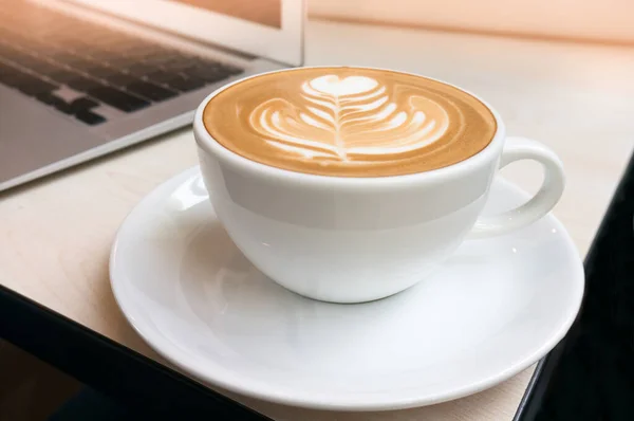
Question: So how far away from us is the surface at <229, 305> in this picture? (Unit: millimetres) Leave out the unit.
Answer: 297

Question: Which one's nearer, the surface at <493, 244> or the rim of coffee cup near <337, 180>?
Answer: rim of coffee cup near <337, 180>

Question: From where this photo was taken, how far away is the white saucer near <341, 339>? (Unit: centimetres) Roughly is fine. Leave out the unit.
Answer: 28

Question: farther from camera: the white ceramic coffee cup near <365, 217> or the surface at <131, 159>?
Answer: surface at <131, 159>

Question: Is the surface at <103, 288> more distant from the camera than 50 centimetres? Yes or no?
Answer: no

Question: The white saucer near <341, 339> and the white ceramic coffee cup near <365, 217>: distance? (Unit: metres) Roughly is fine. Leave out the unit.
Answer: 0.04

